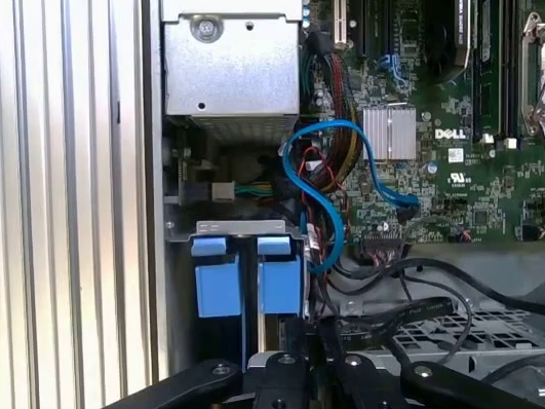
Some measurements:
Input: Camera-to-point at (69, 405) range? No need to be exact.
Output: 35 centimetres
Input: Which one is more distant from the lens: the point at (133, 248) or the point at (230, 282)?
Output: the point at (133, 248)
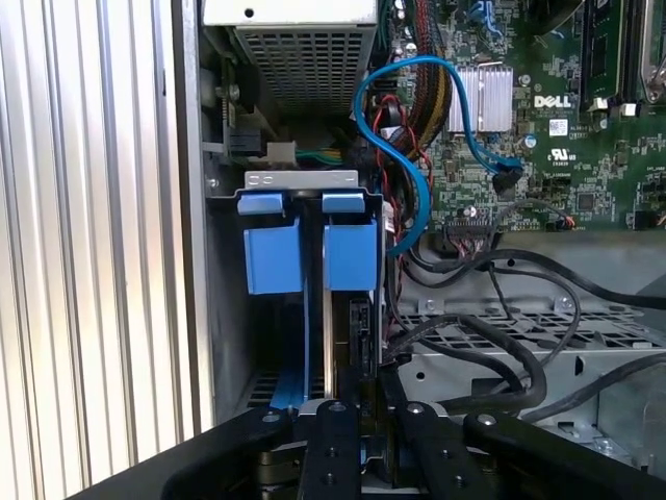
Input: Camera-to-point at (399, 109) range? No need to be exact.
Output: 26 centimetres
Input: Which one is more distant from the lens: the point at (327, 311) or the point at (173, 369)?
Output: the point at (173, 369)
